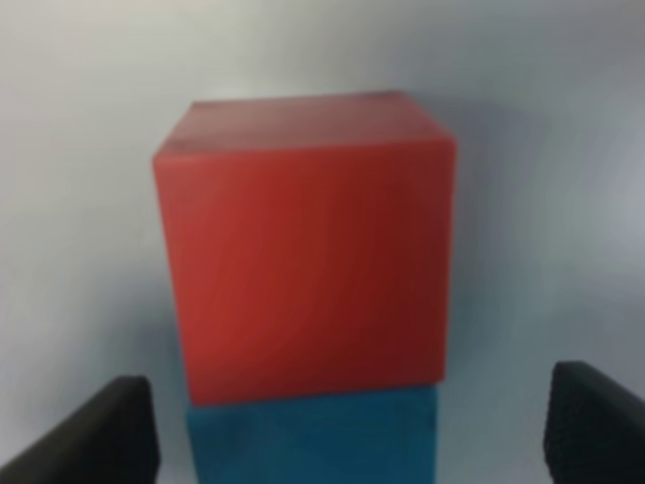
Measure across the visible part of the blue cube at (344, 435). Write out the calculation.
Physical size ≈ 4.0 cm
Endpoints: (189, 435), (436, 435)
Apparent size = 436 − 189 = 247 px
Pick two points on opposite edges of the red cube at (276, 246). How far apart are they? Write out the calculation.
Physical size ≈ 4.0 cm
Endpoints: (169, 257), (449, 231)
Apparent size = √((449 − 169)² + (257 − 231)²) = 281 px
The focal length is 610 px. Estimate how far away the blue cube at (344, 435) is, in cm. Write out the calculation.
Distance = focal length × physical size ÷ apparent size = 610 × 4.0 ÷ 247 = 9.9 cm
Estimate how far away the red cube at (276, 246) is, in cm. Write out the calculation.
Distance = focal length × physical size ÷ apparent size = 610 × 4.0 ÷ 281 = 8.7 cm
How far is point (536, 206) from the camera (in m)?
0.139
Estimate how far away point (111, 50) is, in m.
0.118
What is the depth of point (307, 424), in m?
0.098
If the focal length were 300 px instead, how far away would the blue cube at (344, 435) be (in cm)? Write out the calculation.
Distance = focal length × physical size ÷ apparent size = 300 × 4.0 ÷ 247 = 4.9 cm
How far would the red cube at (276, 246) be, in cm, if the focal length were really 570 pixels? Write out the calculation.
Distance = focal length × physical size ÷ apparent size = 570 × 4.0 ÷ 281 = 8.1 cm
